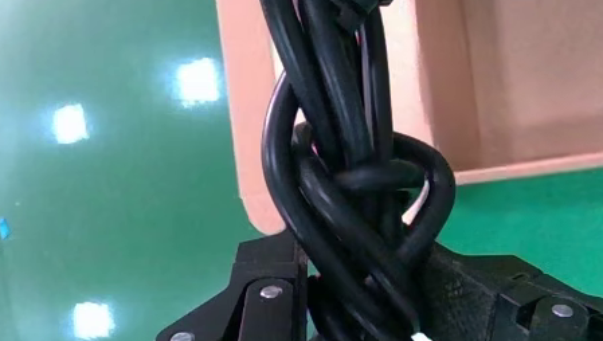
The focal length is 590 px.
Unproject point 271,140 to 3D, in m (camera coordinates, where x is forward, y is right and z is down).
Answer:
(0.138, -0.007, -0.007)

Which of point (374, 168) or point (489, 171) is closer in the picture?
point (374, 168)

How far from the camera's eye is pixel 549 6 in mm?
345

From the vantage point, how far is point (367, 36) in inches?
5.52

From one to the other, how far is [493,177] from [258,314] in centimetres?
26.7

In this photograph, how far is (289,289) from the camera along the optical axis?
122 mm

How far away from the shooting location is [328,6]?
0.448 feet

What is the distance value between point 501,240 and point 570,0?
14.7 cm

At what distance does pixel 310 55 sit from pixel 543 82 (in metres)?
0.258

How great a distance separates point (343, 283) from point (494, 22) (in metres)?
0.280

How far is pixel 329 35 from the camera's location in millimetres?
135

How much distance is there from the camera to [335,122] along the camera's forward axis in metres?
0.140

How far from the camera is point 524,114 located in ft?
1.175

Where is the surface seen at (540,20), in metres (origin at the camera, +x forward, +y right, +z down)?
(0.348, 0.140, -0.087)

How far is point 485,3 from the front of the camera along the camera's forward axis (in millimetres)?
368
